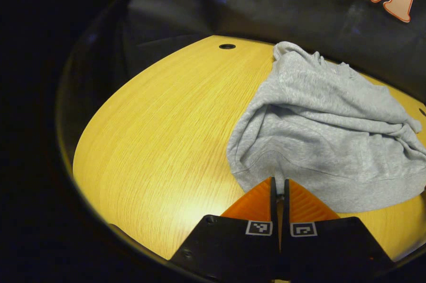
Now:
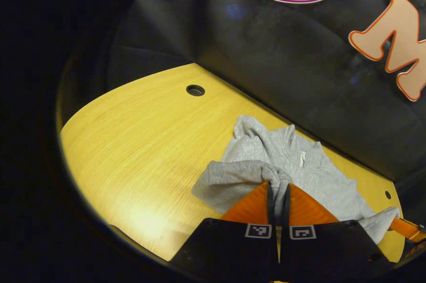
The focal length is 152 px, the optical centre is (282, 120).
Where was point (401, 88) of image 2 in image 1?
[390, 12]
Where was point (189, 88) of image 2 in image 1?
[220, 46]
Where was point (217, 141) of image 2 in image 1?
[264, 68]
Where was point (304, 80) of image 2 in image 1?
[313, 18]
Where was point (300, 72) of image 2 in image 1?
[308, 13]
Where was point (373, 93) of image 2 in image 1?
[369, 18]
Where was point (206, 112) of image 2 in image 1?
[246, 56]
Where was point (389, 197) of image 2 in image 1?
[424, 114]
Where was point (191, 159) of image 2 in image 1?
[250, 79]
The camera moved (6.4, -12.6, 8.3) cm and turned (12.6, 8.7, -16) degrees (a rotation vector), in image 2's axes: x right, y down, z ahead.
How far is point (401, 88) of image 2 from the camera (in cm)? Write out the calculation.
Same point in image 1: (390, 12)
Lens distortion: too large to triangulate
Estimated depth ≈ 32.1 cm
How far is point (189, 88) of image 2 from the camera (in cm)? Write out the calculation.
Same point in image 1: (220, 46)
Lens distortion: too large to triangulate
Estimated depth ≈ 34.6 cm
